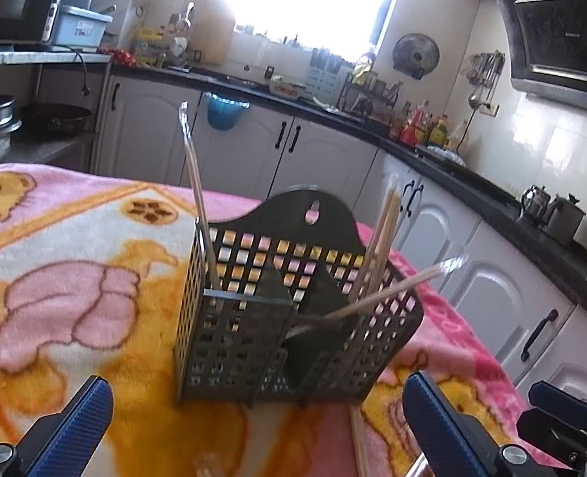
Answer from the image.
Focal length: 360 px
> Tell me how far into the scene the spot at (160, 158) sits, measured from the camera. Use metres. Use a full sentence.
The camera's distance to the spot at (160, 158) comes out to 1.514 m.
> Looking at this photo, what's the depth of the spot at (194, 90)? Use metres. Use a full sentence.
The estimated depth of the spot at (194, 90) from the camera is 1.400 m.
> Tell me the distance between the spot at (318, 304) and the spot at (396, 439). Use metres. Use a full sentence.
Measured point to point, the spot at (318, 304) and the spot at (396, 439) are 0.149 m apart.
